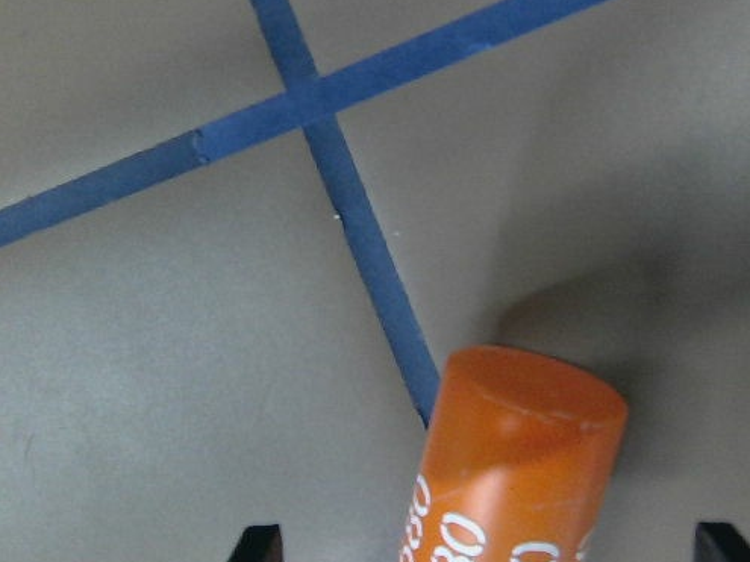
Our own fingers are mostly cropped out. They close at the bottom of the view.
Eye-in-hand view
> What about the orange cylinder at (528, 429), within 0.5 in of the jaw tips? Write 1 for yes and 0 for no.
0
